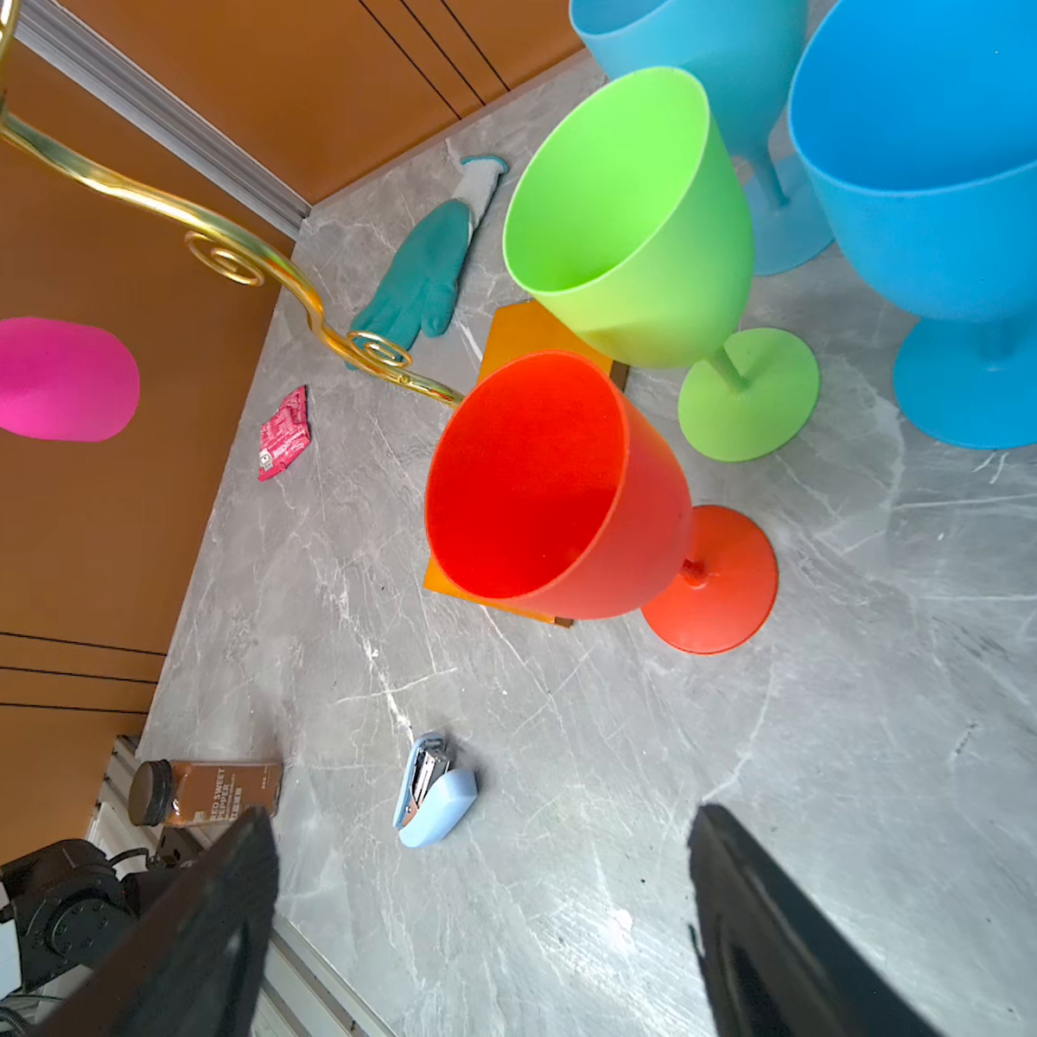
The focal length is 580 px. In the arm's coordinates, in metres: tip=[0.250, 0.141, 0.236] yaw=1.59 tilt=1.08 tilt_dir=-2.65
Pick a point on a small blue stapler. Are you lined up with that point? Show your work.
Small blue stapler: at (441, 790)
Spot straight below the gripper: (817, 804)
Gap right in the image ≈ -0.199 m
Gap up in the image ≈ 0.007 m
Image right, in the arm's axes = (cos(yaw), sin(yaw)) = (cos(1.59), sin(1.59)) = (-0.019, 1.000)
Image up, in the arm's axes = (-sin(yaw), cos(yaw)) = (-1.000, -0.019)
Move = gap right · image right + gap up · image up = -0.199 · (-0.019, 1.000) + 0.007 · (-1.000, -0.019) = (-0.003, -0.199) m
New position = tip + move = (0.250, 0.141) + (-0.003, -0.199) = (0.247, -0.058) m
Length of the move = √((-0.003)² + (-0.199)²) = 0.199 m
Lined up (within 0.02 m)? 0.199 ≥ 0.02, so no
